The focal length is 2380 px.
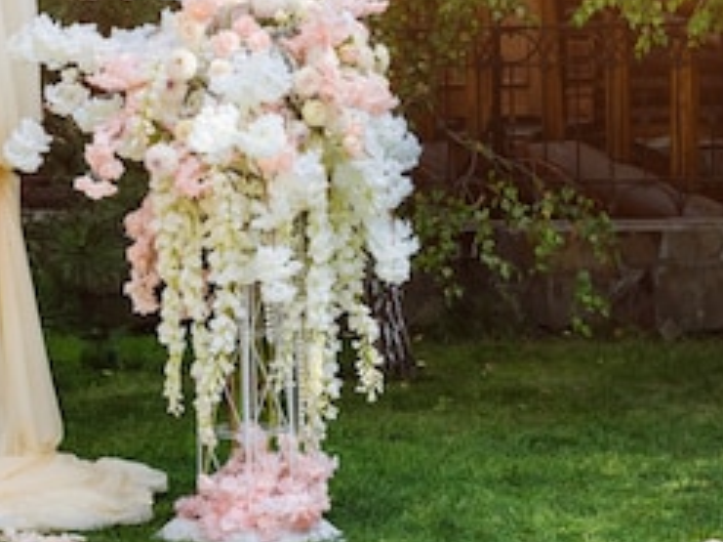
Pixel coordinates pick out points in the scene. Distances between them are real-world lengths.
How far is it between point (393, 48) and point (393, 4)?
19 cm

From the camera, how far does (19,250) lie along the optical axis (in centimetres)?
893

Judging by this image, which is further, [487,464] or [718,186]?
[718,186]

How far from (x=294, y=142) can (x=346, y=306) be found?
2.00ft

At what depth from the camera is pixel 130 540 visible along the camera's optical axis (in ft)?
26.2

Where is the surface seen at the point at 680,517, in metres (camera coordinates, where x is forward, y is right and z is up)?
(8.26, 1.08, -0.84)

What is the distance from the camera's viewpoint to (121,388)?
11383 millimetres

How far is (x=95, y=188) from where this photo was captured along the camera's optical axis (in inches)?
305

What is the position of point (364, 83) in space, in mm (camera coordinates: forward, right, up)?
(7673, 10, 603)

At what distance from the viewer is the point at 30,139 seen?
8.22m

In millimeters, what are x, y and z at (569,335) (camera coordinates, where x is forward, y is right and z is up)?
(12252, 1054, -326)

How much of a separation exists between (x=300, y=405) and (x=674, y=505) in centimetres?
139

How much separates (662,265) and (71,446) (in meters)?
3.71

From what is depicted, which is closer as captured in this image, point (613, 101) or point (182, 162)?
point (182, 162)

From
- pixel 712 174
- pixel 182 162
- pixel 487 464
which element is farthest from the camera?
pixel 712 174

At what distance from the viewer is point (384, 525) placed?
26.6ft

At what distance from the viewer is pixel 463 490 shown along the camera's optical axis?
28.3 feet

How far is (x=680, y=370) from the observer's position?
11.4 metres

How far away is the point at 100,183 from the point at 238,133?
0.67m

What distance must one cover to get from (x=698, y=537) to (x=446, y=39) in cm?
325

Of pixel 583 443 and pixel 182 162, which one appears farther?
pixel 583 443

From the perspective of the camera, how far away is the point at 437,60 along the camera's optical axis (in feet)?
35.2

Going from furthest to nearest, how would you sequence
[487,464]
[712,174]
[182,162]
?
[712,174]
[487,464]
[182,162]
